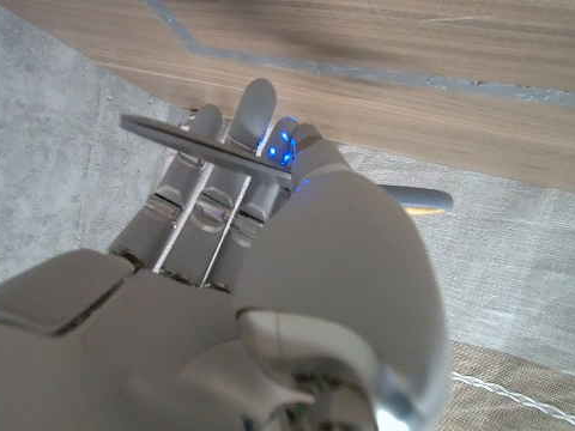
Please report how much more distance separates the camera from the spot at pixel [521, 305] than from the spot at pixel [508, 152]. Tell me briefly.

That's about 10.9 cm.

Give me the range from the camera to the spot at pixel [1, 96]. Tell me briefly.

It's about 27.1 cm away.

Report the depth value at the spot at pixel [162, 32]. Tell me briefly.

The camera is 23.2 cm from the spot at pixel [162, 32].

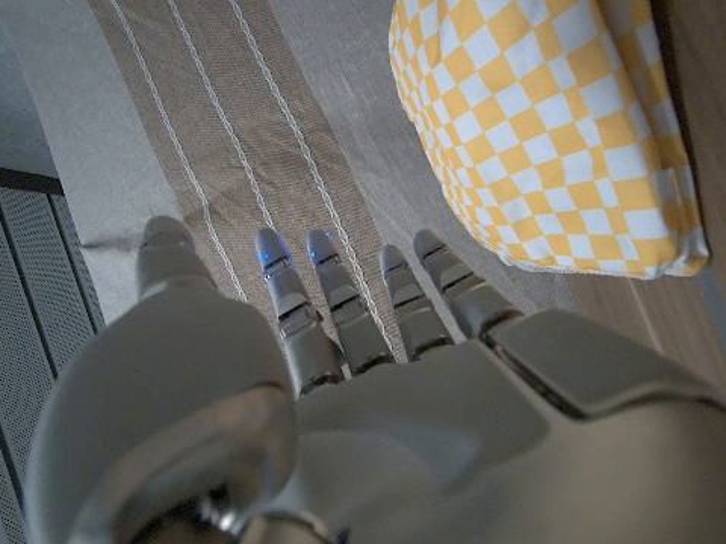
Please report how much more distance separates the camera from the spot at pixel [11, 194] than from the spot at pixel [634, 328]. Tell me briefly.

That's about 79.6 cm.

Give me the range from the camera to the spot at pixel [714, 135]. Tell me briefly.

It's about 20.2 cm away.

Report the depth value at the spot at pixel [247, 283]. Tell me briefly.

The camera is 59.2 cm from the spot at pixel [247, 283].

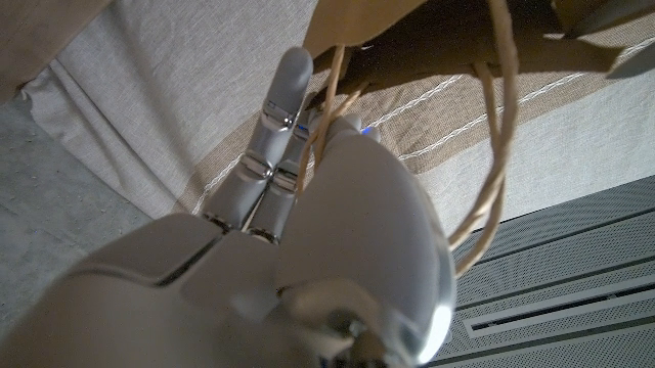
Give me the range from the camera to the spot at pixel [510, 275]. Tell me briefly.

It's about 115.3 cm away.

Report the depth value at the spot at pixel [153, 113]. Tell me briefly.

The camera is 50.3 cm from the spot at pixel [153, 113].

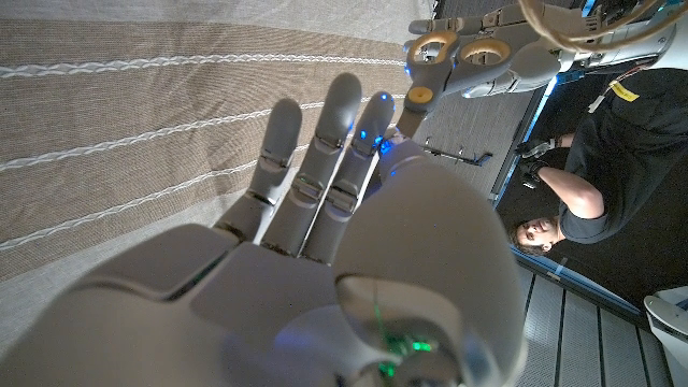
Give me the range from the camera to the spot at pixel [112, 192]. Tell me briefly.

It's about 43.4 cm away.

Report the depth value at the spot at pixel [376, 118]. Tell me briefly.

The camera is 11.4 cm from the spot at pixel [376, 118].

